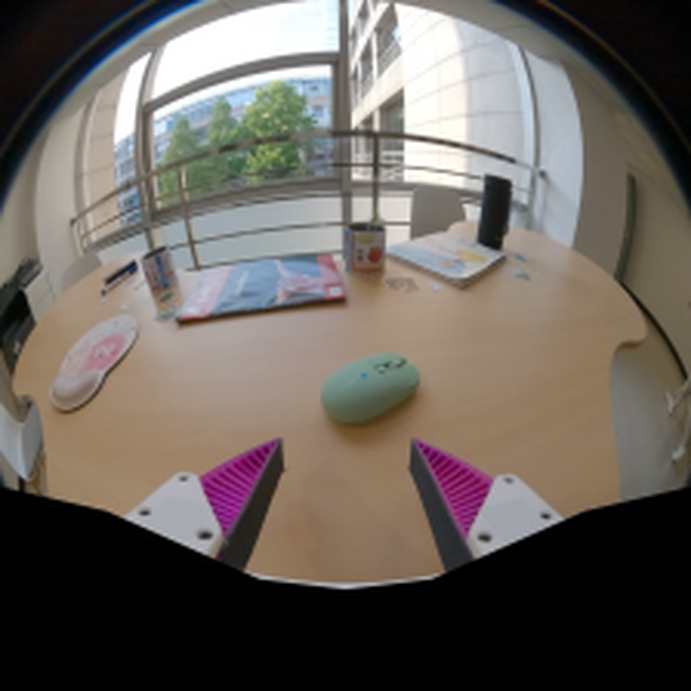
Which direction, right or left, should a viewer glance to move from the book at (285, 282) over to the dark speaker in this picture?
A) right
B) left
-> A
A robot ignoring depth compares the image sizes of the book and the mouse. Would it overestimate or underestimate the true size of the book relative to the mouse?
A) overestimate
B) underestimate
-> B
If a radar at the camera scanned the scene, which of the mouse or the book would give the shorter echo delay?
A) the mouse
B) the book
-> A
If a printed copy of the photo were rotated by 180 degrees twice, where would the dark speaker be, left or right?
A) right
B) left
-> A
